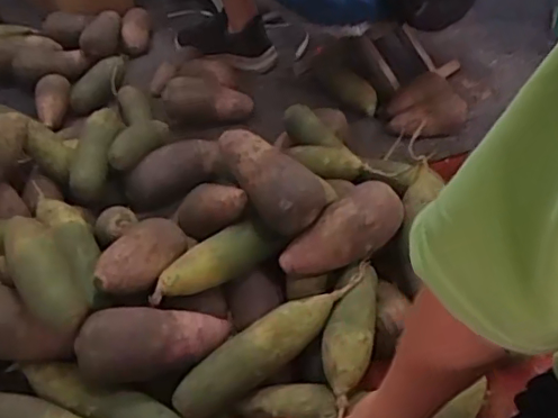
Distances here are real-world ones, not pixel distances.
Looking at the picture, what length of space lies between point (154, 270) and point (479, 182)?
518mm

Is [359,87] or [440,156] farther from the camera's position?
[359,87]

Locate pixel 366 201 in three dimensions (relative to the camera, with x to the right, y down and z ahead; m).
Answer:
(0.106, -0.009, 0.763)

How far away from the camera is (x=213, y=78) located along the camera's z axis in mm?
1220

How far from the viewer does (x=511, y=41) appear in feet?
4.70

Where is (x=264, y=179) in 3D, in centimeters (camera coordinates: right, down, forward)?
(-1.6, -3.5, 74.0)

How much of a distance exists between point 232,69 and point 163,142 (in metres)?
0.30

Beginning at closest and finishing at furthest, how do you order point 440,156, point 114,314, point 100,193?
point 114,314 < point 100,193 < point 440,156

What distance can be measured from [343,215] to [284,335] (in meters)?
0.16

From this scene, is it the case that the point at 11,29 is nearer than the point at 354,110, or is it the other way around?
the point at 354,110

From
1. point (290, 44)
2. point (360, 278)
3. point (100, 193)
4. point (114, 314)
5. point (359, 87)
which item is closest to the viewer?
point (114, 314)

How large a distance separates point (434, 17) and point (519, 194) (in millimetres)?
863

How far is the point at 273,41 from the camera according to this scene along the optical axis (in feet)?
4.53

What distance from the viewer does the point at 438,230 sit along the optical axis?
1.013 feet

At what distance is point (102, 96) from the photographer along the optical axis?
4.401 ft

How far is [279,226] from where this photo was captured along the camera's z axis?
2.445 ft

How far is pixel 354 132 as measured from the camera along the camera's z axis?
113.9 cm

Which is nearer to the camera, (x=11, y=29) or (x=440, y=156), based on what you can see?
(x=440, y=156)

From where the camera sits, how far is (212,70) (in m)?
1.25

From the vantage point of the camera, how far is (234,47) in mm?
1360

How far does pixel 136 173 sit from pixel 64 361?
1.246 ft

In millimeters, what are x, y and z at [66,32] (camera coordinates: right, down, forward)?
(-488, -408, 1453)

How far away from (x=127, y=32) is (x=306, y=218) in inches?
34.53
